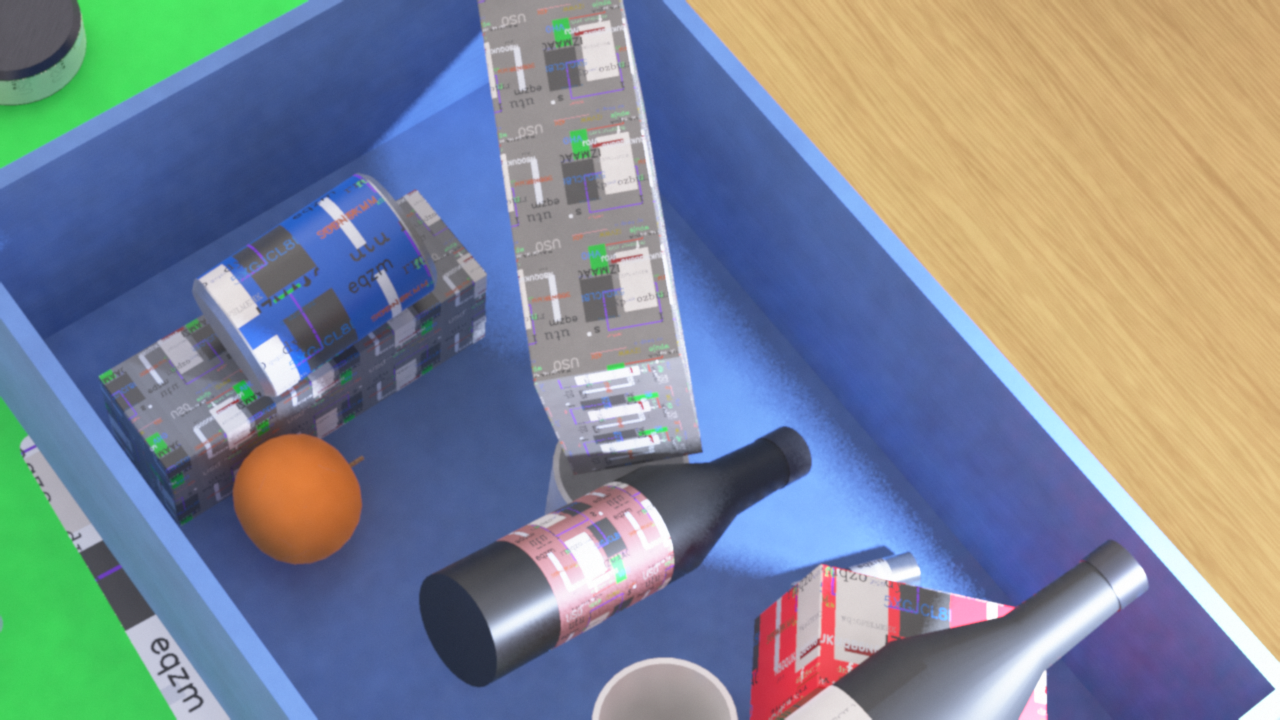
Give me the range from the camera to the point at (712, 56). 1.25 m.
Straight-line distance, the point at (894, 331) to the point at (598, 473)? 0.19 m.
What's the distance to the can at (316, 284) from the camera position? 1.18 m.
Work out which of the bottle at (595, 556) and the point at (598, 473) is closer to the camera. The bottle at (595, 556).
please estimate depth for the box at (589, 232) 1.09 m.
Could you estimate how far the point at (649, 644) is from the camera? 1.27 m.
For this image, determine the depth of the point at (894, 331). 1.24 m.
